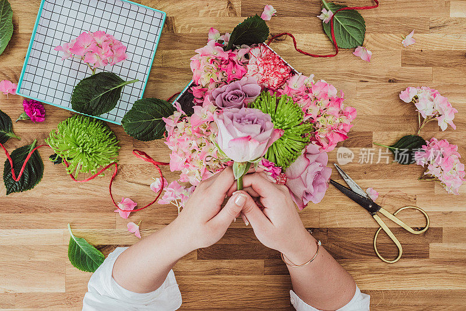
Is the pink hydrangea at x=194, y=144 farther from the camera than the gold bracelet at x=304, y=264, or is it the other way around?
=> The gold bracelet.
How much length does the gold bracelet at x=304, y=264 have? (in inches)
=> About 2.6 in.
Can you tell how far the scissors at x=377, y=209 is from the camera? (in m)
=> About 0.803 m.
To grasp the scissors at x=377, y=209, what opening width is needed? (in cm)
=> About 9.2 cm.
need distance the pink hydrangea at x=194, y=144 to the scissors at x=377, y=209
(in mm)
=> About 390 mm.
